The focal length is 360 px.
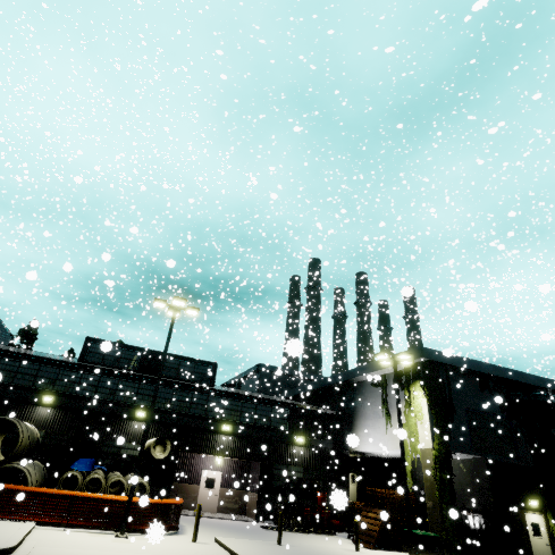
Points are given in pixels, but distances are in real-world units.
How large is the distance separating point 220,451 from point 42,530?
44.4 feet

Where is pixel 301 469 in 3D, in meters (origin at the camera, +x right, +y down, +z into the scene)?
(1.61, 14.23, 28.37)

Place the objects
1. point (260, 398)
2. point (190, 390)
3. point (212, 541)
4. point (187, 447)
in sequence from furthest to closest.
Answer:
1. point (260, 398)
2. point (190, 390)
3. point (187, 447)
4. point (212, 541)

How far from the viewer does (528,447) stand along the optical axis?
25871 mm

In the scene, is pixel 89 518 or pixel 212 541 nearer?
pixel 89 518

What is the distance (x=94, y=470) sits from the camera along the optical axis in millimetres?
20461

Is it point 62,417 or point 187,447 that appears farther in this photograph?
point 187,447

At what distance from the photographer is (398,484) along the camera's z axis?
29780 millimetres

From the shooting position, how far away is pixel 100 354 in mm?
28273

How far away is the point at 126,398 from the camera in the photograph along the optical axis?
82.7 ft

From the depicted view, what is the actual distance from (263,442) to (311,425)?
425 cm

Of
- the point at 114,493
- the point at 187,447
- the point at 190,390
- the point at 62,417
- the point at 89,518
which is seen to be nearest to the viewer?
the point at 89,518

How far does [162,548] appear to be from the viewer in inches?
552

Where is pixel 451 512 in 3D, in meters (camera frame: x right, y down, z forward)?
(2.08, 2.84, 4.79)

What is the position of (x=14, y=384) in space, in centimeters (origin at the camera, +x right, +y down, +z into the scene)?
(-1696, 684, 2274)

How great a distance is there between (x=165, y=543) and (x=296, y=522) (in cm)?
1135

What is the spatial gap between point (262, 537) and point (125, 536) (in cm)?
782

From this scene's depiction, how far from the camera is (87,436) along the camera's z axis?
2336 centimetres

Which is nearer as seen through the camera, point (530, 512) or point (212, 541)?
point (212, 541)

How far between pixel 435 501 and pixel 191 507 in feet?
51.8

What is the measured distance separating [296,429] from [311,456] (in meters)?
2.16

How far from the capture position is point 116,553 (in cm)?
1289

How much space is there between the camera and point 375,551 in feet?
63.8
